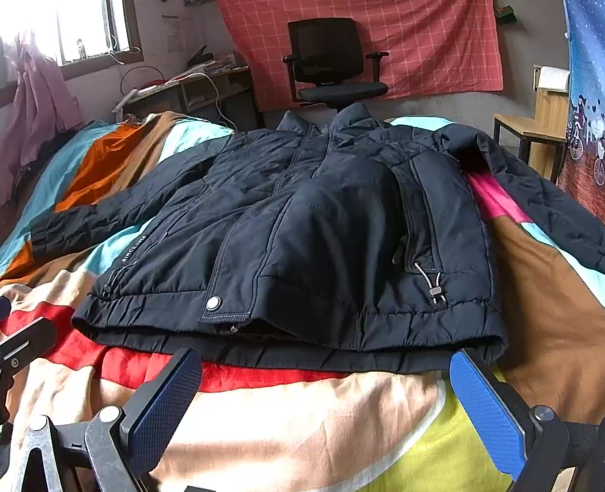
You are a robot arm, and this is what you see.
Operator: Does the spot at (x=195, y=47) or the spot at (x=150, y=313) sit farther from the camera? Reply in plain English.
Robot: The spot at (x=195, y=47).
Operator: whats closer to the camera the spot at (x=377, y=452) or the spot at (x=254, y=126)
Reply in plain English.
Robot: The spot at (x=377, y=452) is closest.
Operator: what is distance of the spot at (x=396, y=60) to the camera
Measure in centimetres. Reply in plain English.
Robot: The depth is 167 centimeters.
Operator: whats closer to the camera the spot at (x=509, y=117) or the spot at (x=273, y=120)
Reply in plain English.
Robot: The spot at (x=509, y=117) is closer.
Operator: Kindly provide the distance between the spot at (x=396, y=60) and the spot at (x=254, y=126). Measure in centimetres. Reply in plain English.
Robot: 115 centimeters or so.
